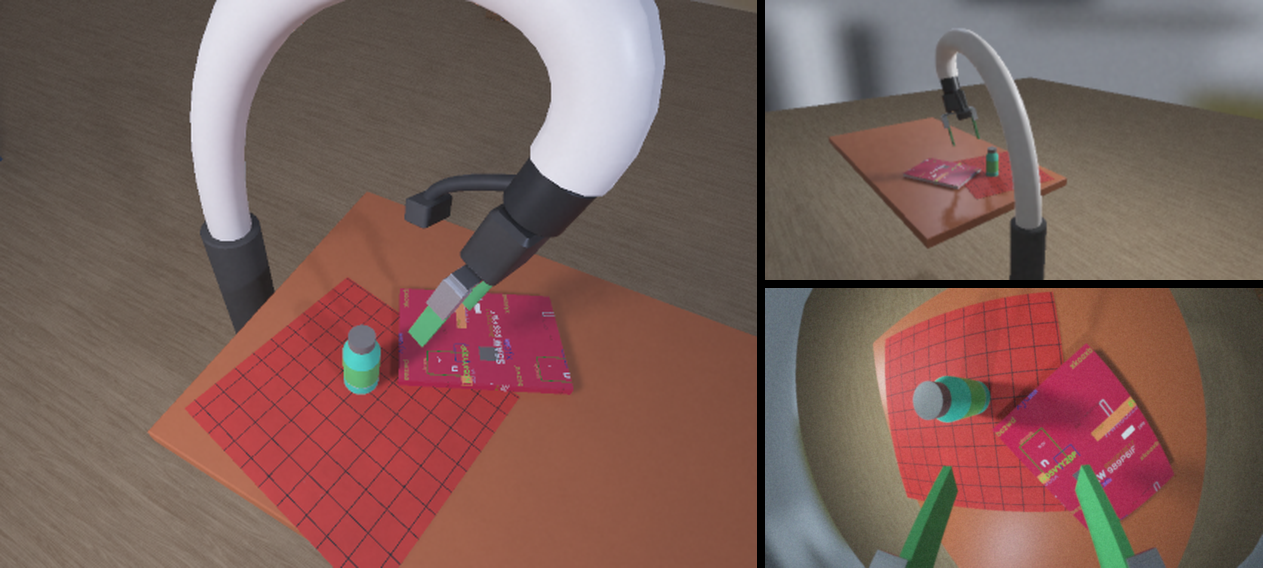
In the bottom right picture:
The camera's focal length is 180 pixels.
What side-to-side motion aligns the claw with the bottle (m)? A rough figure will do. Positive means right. -0.05
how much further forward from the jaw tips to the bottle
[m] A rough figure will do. 0.05
